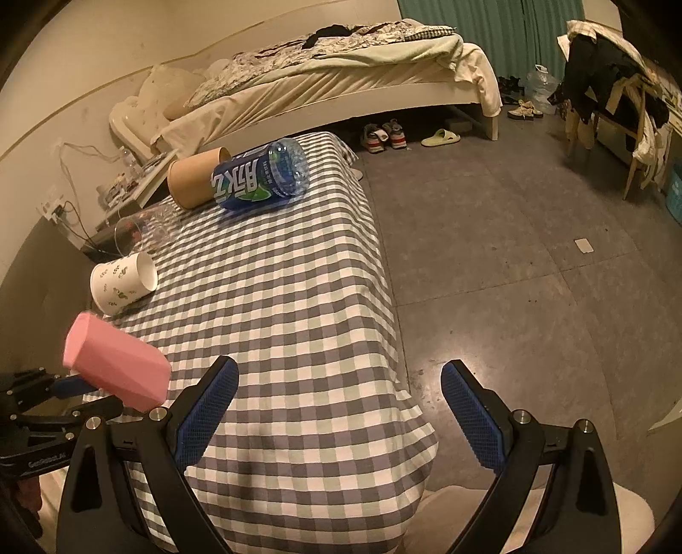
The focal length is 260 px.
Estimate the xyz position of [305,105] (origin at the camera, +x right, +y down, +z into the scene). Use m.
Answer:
(-0.172, -0.888, 1.063)

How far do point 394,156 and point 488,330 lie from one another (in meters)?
1.029

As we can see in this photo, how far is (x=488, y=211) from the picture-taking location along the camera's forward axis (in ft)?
2.907

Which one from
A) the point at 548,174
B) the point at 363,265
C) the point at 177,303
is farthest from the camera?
the point at 548,174

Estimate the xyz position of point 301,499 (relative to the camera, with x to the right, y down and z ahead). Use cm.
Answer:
(-2.4, 12.7, 11.8)

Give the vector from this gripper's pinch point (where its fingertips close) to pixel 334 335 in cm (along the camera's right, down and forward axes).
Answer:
(-0.6, -0.3, 5.1)

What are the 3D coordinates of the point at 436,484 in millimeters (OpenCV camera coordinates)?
(225, 465, 459)

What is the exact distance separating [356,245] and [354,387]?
4.88 inches

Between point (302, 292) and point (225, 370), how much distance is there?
0.387 feet

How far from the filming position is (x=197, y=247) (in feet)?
0.973

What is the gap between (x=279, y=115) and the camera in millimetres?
1091

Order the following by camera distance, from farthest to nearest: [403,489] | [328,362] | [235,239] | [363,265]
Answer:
[235,239], [363,265], [328,362], [403,489]

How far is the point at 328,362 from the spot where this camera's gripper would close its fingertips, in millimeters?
43

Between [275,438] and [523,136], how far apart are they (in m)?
1.940

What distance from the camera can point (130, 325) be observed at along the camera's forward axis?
0.250m

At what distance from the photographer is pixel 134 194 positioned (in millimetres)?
824

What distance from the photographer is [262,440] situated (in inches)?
5.74

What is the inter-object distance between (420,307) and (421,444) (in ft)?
2.011

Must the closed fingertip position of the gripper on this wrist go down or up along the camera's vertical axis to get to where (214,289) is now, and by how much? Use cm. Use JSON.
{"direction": "up", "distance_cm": 3.4}

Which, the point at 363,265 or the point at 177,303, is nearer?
the point at 363,265

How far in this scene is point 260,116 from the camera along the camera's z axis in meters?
1.097

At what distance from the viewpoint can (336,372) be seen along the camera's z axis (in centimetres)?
16.4

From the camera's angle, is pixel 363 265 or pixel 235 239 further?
pixel 235 239

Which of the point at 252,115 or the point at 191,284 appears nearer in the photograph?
the point at 191,284

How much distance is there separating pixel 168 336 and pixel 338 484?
8.33 inches

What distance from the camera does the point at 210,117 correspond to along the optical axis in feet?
3.464

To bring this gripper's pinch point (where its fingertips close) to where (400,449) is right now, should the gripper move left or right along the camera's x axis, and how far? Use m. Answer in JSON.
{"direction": "right", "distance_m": 0.035}
